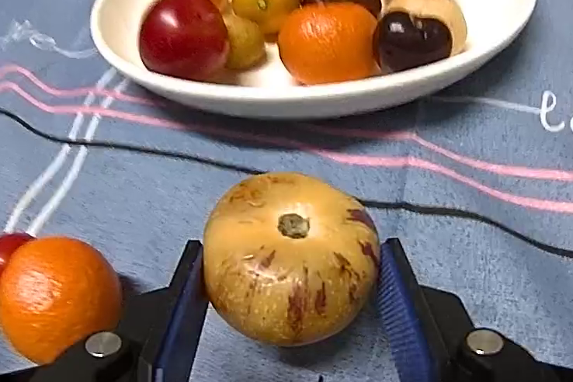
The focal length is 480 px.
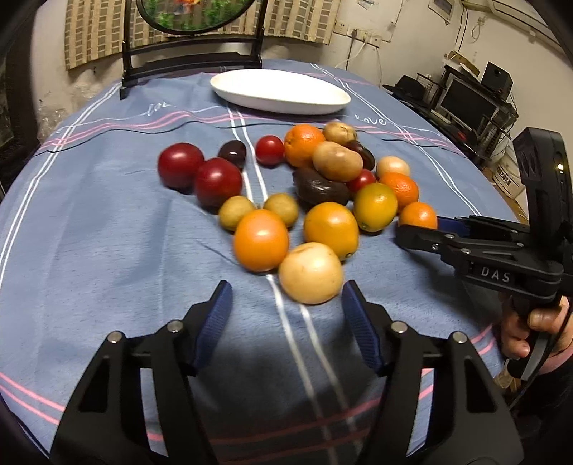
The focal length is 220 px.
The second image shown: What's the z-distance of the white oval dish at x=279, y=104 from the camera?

about 26.6 centimeters

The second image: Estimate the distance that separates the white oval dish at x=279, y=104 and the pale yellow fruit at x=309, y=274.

about 24.5 centimeters

